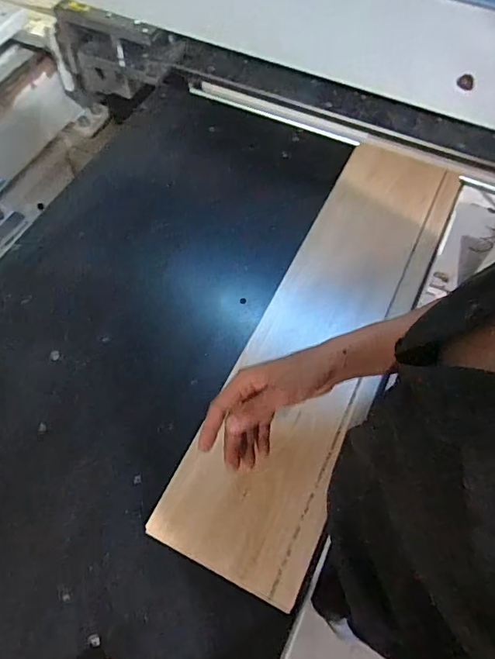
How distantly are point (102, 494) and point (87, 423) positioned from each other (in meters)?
0.092

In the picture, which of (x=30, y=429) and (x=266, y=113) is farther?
(x=266, y=113)

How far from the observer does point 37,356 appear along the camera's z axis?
2.213ft

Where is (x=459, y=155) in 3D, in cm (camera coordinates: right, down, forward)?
(37.0, -30.4, 85.7)

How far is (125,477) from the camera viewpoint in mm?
595

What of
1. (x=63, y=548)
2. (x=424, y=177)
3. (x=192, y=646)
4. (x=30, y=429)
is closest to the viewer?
(x=192, y=646)

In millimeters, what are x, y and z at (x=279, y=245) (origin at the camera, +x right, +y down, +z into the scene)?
(51, -132, 773)

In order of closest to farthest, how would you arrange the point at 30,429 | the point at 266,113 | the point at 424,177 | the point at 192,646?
the point at 192,646
the point at 30,429
the point at 424,177
the point at 266,113

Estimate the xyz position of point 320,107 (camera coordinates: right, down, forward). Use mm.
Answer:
(137, -419, 926)

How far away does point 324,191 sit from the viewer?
2.717 feet

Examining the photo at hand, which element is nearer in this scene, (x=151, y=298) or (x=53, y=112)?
(x=151, y=298)

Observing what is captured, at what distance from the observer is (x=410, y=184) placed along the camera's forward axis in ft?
2.637

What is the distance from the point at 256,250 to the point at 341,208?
152 mm

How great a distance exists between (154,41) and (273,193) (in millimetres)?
395

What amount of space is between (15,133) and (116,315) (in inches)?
24.43

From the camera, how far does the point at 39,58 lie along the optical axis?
1022 millimetres

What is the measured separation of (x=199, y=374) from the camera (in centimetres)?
66.1

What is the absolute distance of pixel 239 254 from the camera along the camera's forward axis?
2.504 feet

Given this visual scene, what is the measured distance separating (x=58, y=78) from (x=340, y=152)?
0.643 metres

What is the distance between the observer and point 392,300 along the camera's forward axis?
688mm

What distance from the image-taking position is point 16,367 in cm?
66.5

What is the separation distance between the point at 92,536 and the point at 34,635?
105 mm

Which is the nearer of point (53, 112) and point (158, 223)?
point (158, 223)
